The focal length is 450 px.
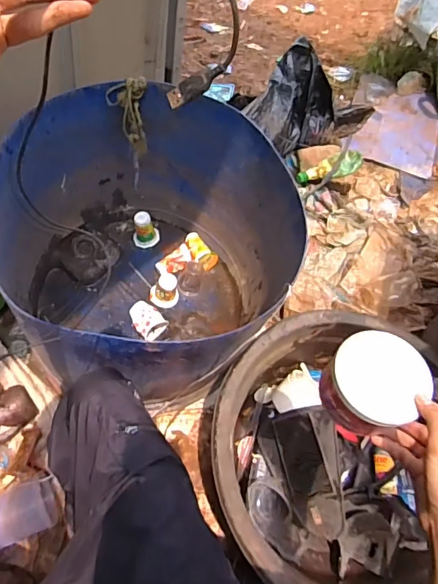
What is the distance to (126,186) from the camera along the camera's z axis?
116.0 cm

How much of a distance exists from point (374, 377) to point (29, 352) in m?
0.828

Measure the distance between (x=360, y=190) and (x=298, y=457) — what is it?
87.9 cm

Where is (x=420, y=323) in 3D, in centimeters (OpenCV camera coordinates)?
(50.1, 6.8, 124.7)

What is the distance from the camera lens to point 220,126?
3.078 feet

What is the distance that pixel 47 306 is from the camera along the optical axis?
109.6 centimetres

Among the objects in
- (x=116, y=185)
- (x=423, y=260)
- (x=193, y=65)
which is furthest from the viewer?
(x=193, y=65)

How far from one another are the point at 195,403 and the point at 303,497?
284 millimetres

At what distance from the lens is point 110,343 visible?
0.663 metres

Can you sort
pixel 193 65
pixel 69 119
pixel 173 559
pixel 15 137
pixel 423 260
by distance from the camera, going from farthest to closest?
pixel 193 65, pixel 423 260, pixel 69 119, pixel 15 137, pixel 173 559

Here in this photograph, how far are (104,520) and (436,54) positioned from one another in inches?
71.69

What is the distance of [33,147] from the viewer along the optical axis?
0.875 meters

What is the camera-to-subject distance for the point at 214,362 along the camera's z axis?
816 mm

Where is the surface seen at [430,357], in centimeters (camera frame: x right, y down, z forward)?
(39.1, 11.5, 93.6)

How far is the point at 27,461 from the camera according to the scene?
0.970 metres

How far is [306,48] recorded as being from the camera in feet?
4.678

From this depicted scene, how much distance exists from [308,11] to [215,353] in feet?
6.381

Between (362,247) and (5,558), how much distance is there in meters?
1.136

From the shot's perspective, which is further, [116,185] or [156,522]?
[116,185]

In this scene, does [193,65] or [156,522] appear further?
[193,65]

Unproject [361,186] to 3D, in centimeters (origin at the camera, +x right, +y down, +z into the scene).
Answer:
(43.9, -34.2, 147.3)

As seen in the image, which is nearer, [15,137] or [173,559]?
[173,559]

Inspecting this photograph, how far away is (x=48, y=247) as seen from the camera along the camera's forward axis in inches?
43.85
